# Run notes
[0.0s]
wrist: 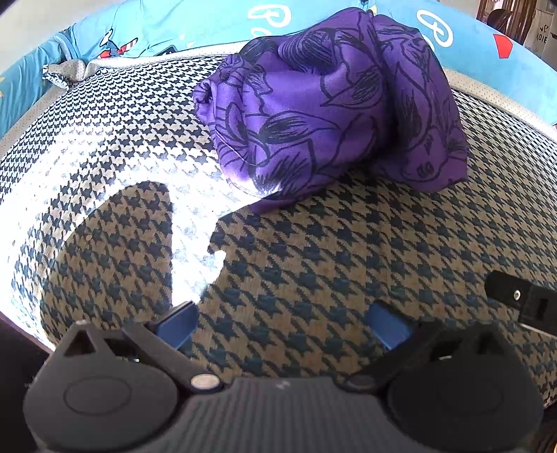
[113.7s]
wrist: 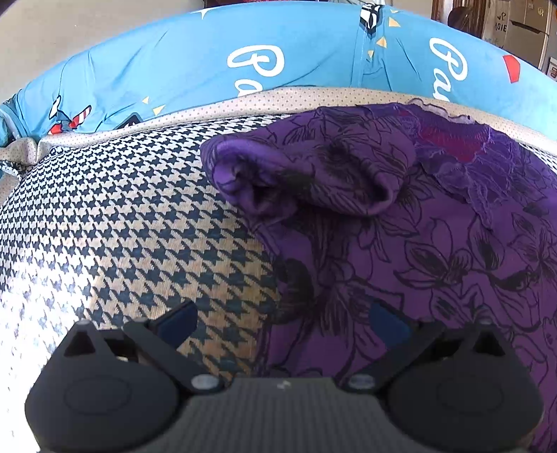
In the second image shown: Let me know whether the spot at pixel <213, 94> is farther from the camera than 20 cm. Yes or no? yes
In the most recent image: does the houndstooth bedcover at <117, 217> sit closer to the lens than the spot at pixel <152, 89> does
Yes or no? yes
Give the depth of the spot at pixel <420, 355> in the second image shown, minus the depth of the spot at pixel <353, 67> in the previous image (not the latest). -8.5 cm
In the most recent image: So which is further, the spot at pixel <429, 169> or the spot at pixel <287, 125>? the spot at pixel <287, 125>
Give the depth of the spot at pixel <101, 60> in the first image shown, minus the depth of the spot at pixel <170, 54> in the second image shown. 13.4 cm
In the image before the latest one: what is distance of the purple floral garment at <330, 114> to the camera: 17.8 cm
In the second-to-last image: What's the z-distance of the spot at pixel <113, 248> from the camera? 20.7 cm
